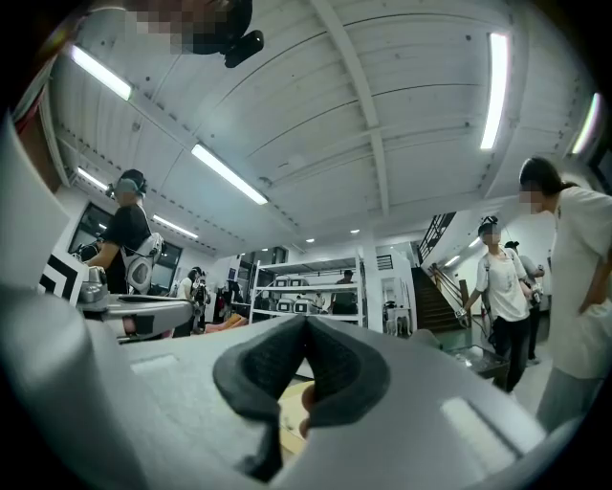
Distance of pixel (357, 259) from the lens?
78.9 in

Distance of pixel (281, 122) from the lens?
53.6 in

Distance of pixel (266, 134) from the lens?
58.4 in

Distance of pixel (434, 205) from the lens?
84.9 in

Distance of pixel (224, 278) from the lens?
210.5 in

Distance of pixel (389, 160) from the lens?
66.5 in

